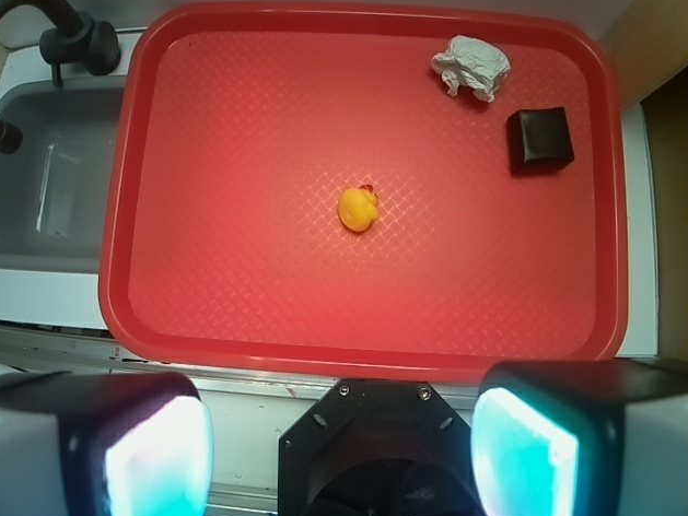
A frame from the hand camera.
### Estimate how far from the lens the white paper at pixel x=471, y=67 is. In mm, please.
Looks like 314 mm.

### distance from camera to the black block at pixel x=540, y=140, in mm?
About 311 mm.

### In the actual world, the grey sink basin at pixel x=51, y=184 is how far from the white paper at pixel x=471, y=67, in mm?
About 426 mm apart.

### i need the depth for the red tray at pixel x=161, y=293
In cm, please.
Estimated at 31.2 cm.

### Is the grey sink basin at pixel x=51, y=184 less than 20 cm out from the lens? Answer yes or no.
no

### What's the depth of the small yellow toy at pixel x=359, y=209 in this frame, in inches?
12.2 in.

